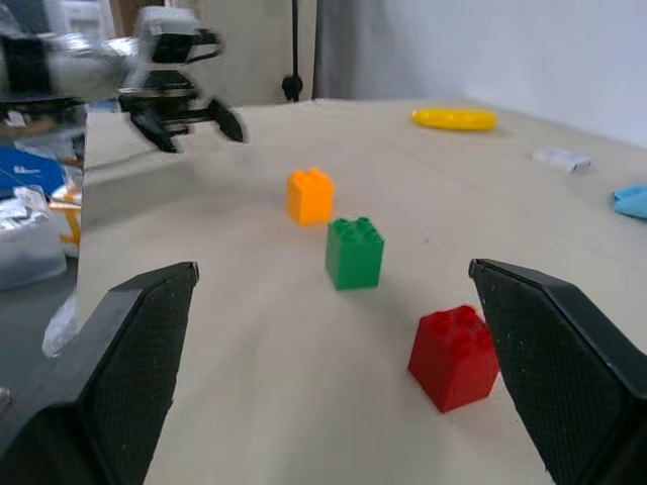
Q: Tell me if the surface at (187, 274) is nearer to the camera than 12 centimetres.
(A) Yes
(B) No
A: A
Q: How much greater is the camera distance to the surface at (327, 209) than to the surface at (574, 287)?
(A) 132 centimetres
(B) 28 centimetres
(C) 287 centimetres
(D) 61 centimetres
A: B
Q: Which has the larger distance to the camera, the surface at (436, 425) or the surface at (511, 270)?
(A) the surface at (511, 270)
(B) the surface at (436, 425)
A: B
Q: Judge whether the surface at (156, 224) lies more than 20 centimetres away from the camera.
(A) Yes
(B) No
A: A
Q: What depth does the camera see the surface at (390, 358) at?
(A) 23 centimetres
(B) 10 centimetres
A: A
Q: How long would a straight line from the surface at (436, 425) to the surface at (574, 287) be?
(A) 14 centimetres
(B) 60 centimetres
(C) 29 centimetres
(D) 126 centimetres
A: A
